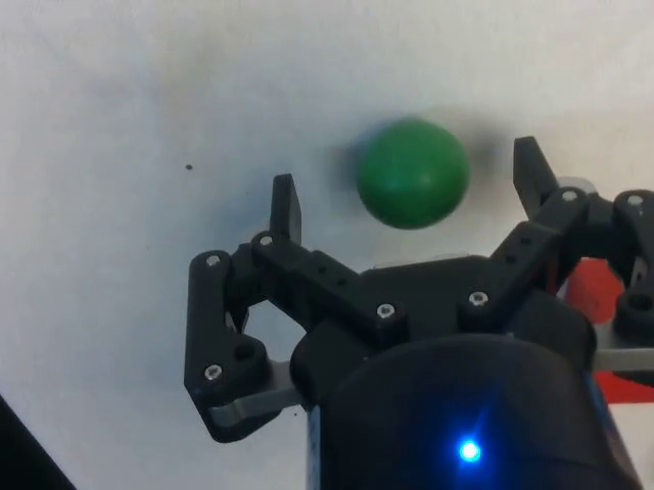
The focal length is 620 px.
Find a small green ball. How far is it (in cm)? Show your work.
Pixel: (414, 173)
Endpoints: (388, 224), (437, 127)
Size in the image = sqrt((437 - 388)^2 + (224 - 127)^2) = 109 px
True size: about 4.1 cm
Distance = focal length * true size / size in the image = 620 * 4.1 / 109 = 23.3 cm
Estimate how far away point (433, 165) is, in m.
0.225
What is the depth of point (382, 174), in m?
0.230
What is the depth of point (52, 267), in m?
0.314
